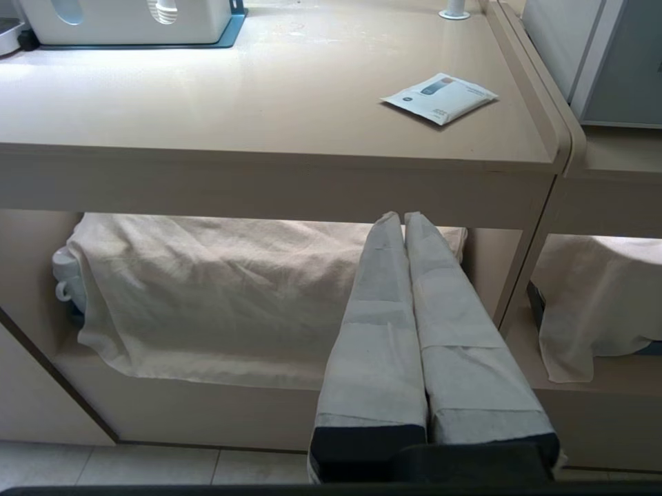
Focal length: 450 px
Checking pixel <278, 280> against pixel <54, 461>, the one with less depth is pixel <278, 280>.
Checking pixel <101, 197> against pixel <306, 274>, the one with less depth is pixel <101, 197>.
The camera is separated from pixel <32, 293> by 845 mm.
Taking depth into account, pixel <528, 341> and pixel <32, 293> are 945 mm apart.
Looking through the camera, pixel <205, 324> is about 885 mm away.
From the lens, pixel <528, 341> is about 883 mm away.
